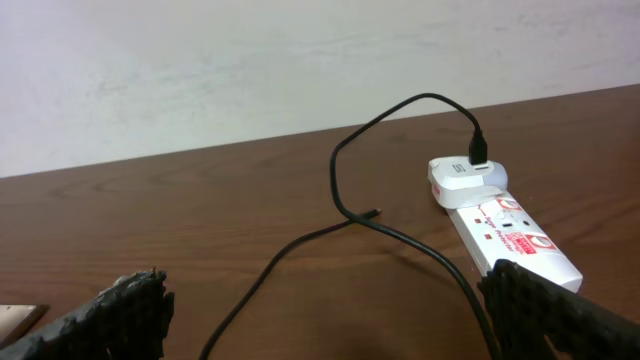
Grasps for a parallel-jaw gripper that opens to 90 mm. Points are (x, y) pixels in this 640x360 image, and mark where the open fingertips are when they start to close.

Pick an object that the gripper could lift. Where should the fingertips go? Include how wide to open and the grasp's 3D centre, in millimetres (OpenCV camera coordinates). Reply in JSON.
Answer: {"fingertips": [[386, 261], [426, 239]], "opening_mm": 50, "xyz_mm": [88, 70, 316]}

